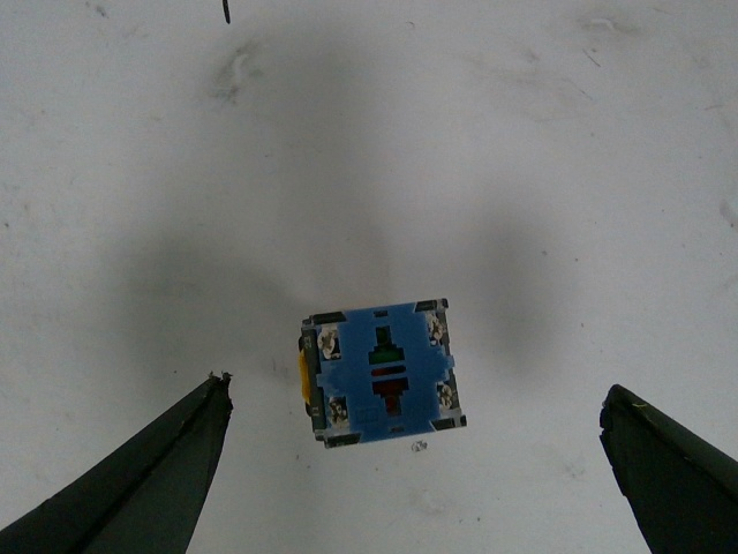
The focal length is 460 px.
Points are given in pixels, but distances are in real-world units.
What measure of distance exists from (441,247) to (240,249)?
0.079 m

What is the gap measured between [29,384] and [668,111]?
287mm

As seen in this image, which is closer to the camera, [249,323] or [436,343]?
[436,343]

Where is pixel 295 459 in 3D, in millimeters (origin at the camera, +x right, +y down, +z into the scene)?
(-27, 64, 166)

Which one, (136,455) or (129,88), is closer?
(136,455)

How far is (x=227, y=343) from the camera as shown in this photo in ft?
0.558

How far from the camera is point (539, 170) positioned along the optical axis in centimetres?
19.7

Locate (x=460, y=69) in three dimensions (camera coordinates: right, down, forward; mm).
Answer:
(40, -94, 202)

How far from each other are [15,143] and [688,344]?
0.282 meters

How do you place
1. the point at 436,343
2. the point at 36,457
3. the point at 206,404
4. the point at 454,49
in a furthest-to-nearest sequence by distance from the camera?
the point at 454,49 > the point at 36,457 > the point at 436,343 > the point at 206,404

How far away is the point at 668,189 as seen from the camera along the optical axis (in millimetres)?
203

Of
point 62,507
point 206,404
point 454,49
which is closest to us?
point 62,507

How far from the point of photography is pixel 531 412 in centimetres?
17.8

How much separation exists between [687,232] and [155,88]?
23.5 centimetres

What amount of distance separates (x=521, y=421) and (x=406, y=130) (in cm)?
12.6

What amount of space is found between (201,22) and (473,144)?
0.415 ft

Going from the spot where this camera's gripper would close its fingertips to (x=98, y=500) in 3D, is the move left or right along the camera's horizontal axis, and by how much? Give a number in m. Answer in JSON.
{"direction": "left", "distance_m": 0.047}

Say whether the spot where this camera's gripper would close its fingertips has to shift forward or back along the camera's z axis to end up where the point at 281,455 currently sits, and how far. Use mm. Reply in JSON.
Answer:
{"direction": "forward", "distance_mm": 64}

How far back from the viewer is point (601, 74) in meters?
0.210

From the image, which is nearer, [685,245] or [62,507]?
[62,507]

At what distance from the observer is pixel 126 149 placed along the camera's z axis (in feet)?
0.587

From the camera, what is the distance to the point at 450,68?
202mm

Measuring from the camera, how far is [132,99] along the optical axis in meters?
0.183

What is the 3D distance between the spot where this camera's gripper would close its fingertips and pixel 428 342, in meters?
0.011

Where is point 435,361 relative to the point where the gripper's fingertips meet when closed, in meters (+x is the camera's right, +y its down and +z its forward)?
(0.006, -0.003, 0.006)

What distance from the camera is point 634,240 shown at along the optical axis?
197 mm

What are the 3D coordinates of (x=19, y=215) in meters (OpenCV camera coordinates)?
(-0.131, -0.025, 0.170)
